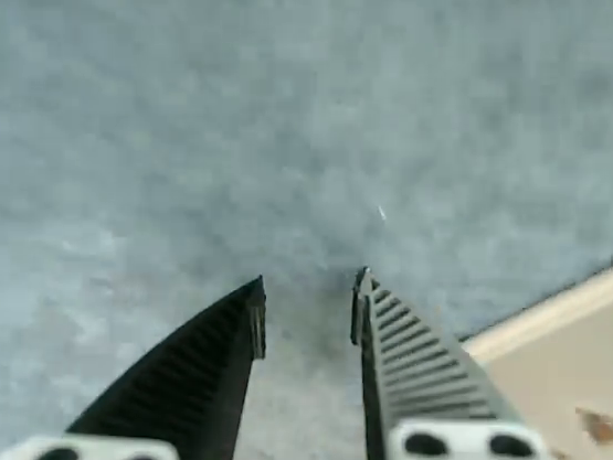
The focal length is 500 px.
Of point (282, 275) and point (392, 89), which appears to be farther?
point (282, 275)

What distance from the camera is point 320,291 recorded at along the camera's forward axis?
5.08 inches

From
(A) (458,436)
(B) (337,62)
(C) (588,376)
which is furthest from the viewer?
(C) (588,376)

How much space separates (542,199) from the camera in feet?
0.373

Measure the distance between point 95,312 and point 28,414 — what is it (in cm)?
5.6

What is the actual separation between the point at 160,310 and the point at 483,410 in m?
0.084

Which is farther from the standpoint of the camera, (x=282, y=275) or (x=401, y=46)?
(x=282, y=275)

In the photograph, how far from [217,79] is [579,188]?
82 mm

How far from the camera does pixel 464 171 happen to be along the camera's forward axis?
0.362 ft

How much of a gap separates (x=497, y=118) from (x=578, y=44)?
1.9 centimetres

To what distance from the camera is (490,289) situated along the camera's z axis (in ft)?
0.420

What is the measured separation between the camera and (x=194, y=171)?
0.111m

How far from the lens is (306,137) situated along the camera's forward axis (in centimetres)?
10.6

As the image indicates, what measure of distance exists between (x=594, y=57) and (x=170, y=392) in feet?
0.337

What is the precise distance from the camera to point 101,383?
15.0 centimetres

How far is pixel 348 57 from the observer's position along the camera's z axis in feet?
0.321

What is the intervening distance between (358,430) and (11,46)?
141mm

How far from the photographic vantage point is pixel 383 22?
0.310ft

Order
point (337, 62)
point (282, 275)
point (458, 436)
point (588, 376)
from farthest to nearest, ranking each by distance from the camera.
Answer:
point (588, 376) > point (282, 275) > point (337, 62) > point (458, 436)

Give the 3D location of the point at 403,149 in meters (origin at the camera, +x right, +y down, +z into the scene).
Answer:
(0.021, -0.017, 0.108)

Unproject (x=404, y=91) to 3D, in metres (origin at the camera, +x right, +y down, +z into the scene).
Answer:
(0.020, -0.028, 0.101)

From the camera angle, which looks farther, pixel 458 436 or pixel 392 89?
pixel 392 89

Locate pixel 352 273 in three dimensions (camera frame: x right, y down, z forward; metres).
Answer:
(0.012, 0.011, 0.126)
